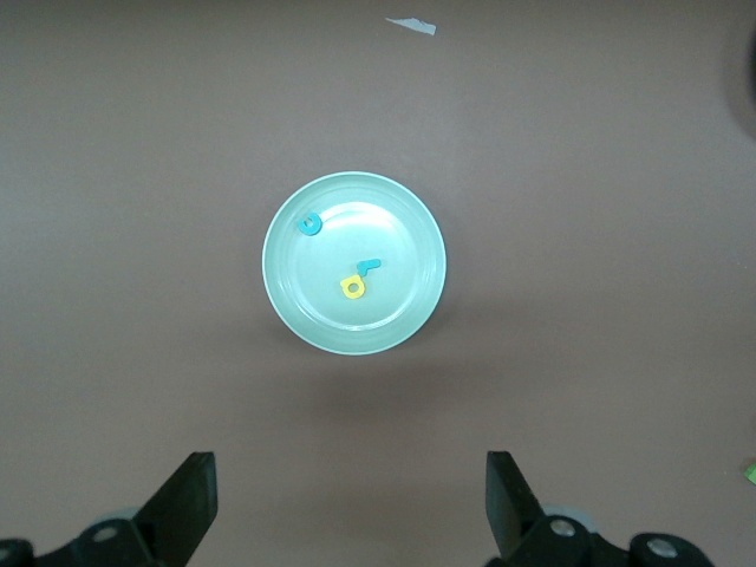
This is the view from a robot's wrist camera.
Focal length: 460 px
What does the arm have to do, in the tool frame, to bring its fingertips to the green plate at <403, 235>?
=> right 3.4 cm, up 9.0 cm and forward 35.2 cm
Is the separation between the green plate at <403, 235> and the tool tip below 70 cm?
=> yes
